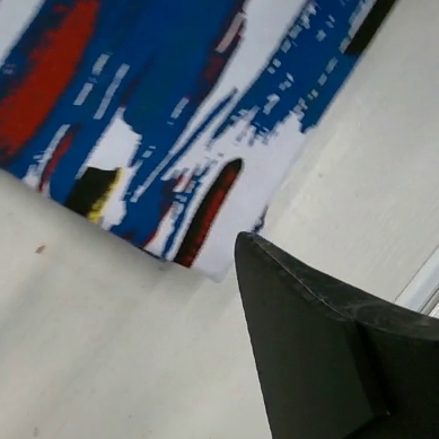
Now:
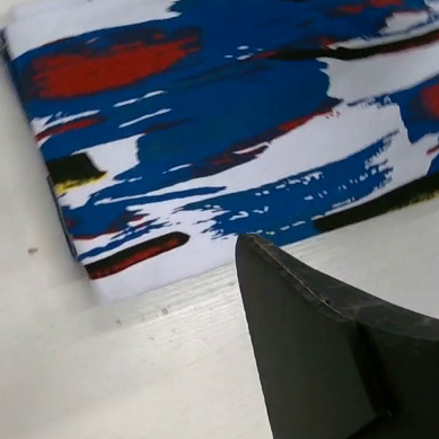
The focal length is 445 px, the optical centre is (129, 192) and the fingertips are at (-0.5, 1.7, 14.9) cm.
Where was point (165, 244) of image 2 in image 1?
[225, 181]
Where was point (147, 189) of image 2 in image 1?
[167, 149]
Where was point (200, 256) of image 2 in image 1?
[266, 167]
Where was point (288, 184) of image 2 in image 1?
[292, 40]
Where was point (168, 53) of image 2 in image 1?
[82, 15]
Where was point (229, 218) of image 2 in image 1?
[264, 112]
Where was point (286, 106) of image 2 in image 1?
out of view
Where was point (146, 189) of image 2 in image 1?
[166, 150]
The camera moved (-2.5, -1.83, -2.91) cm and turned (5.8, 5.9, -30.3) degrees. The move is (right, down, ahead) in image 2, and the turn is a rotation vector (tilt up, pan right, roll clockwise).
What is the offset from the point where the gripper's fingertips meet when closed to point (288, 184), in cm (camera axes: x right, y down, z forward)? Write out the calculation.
Same point in image 1: (292, 40)
Lens distortion: small
Corrected for the turn = (292, 40) rotated by (-5.8, -5.9, 30.3) degrees = (281, 176)
Disparity in y = 176 - 184 = -8 px, too small to triangulate
Depth by eye ~ 30.1 cm
Right of the camera = (x - centre x) * depth / focal length = (288 - 129) * 30.1 / 445 = 10.8 cm
Down from the camera = (y - centre y) * depth / focal length = (184 - 192) * 30.1 / 445 = -0.5 cm
Offset = (right, down, depth) - fingertips = (10.8, -0.5, 30.1) - (-0.5, 1.7, 14.9) = (11.3, -2.2, 15.2) cm
Between the fingers? no
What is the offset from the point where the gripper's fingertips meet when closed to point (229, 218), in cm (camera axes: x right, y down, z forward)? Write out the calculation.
Same point in image 1: (264, 112)
Lens distortion: small
Corrected for the turn = (264, 112) rotated by (-5.8, -5.9, 30.3) degrees = (226, 222)
Disparity in y = 222 - 218 = 4 px, too small to triangulate
Depth by eye ~ 29.6 cm
Right of the camera = (x - centre x) * depth / focal length = (229 - 129) * 29.6 / 445 = 6.7 cm
Down from the camera = (y - centre y) * depth / focal length = (218 - 192) * 29.6 / 445 = 1.7 cm
Offset = (right, down, depth) - fingertips = (6.7, 1.7, 29.6) - (-0.5, 1.7, 14.9) = (7.2, 0.0, 14.7) cm
Between the fingers? no
